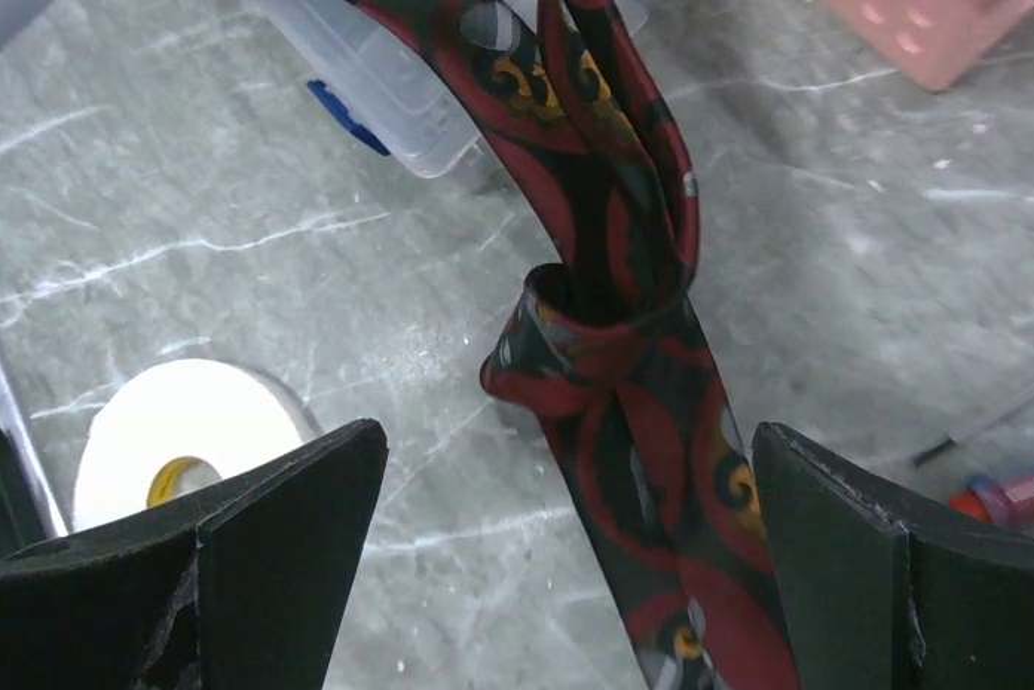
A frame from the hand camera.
Width-wise, the small roll at <193, 412> comes in at 46 millimeters.
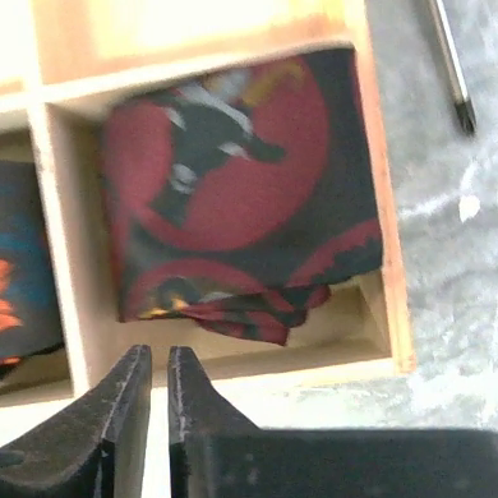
Width-wise, the overlapping fabric at <240, 204> comes in at 88 millimeters.
